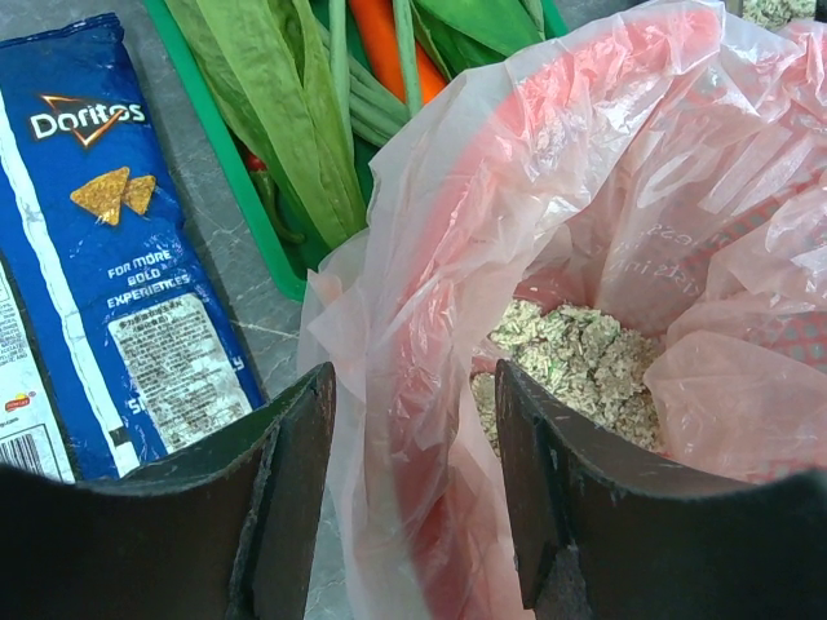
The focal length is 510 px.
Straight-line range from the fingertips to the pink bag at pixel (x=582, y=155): 8.7 cm.
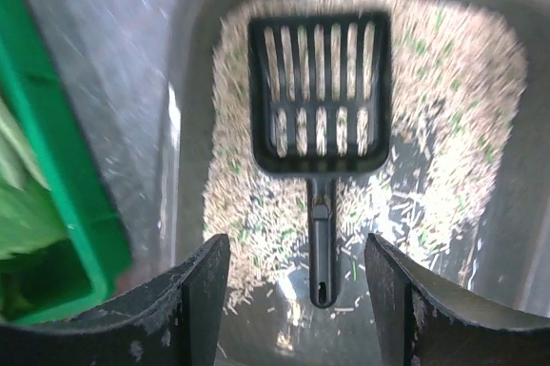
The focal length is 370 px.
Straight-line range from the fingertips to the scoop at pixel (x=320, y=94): 16.8 cm.
